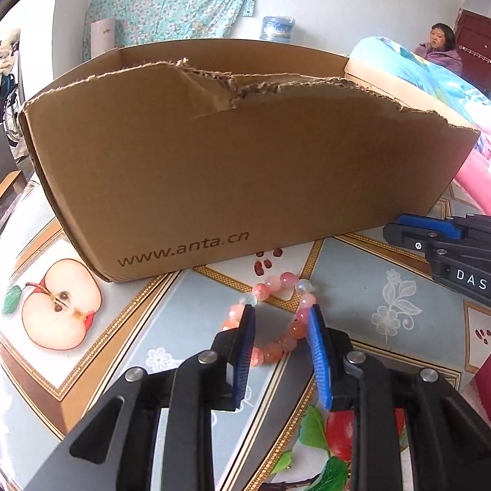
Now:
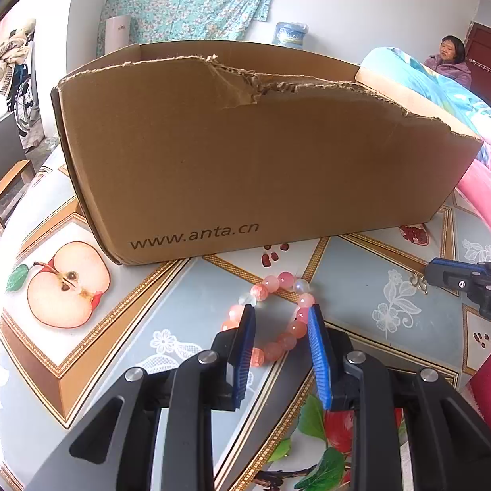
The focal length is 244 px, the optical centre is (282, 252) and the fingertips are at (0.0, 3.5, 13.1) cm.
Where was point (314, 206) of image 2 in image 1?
[306, 210]
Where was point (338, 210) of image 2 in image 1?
[332, 212]
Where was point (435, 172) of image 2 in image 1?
[432, 166]
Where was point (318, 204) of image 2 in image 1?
[310, 208]
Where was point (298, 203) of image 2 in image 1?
[289, 208]
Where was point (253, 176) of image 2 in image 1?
[238, 185]
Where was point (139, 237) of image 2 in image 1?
[125, 254]
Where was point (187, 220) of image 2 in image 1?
[173, 234]
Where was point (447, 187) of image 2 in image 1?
[445, 180]
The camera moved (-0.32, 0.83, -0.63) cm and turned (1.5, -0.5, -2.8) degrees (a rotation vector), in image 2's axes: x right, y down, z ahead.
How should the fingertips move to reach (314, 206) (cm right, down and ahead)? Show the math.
Match in image 1: (306, 210)
Lens distortion: small
Without the rotation = (306, 210) rotated by (-1.5, 0.5, 2.8) degrees = (310, 218)
Disparity in y = 218 - 206 = 12 px
Pixels from centre = 218 - 252 = -34 px
Depth = (focal length · move down - pixels from centre · move ahead) / disparity = (244 · 0.83 - (-34) · (-0.63)) / 12 = (202.52 - 21.42) / 12 = 181.1 / 12 = 15.1 cm
Right of the camera = (x - centre x) · depth / focal length = (314 - 282) · 15.1 / 244 = 2.0 cm
Down from the camera = (y - centre y) · depth / focal length = (206 - 252) · 15.1 / 244 = -2.8 cm
Offset = (right, down, depth) - fingertips = (2.0, -2.8, 15.1) - (0.0, 3.5, 13.1) = (2.0, -6.3, 2.0) cm
Between the fingers? no
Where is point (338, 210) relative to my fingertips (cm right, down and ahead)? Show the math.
Match in image 1: (332, 212)
Lens distortion: too large to triangulate
Depth by eye ≈ 16.2 cm
Right of the camera ≈ 3.9 cm
Down from the camera ≈ -2.9 cm
Offset = (right, down, depth) - fingertips = (3.9, -2.9, 16.2) - (0.0, 3.5, 13.1) = (3.9, -6.4, 3.1) cm
Between the fingers? no
